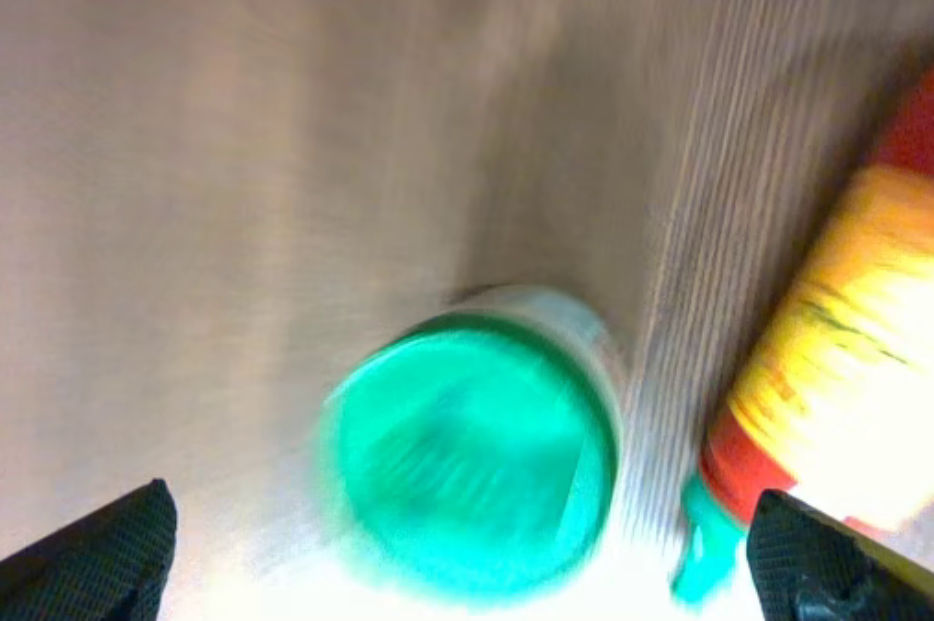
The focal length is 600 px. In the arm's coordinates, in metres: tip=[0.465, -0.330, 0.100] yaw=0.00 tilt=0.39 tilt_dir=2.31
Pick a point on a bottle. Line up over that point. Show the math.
Bottle: pixel (898, 379)
Where the gripper would land: (551, 358)
Error right in the image ≈ 0.083 m
Error up in the image ≈ 0.012 m (measured in the arm's xy plane; from this camera angle, the point appears below the landing spot)
Image right, in the arm's axes = (cos(yaw), sin(yaw)) = (cos(0.00), sin(0.00)) = (1.000, 0.000)
Image up, in the arm's axes = (-sin(yaw), cos(yaw)) = (0.000, 1.000)
Move = error right · image right + error up · image up = 0.083 · (1.000, 0.000) + 0.012 · (0.000, 1.000) = (0.083, 0.012) m
Target = tip + move = (0.465, -0.330) + (0.083, 0.012) = (0.548, -0.318) m
Distance to move = √(0.083² + 0.012²) = 0.084 m
Lined up already (within 0.02 m)? 0.084 ≥ 0.02, so no
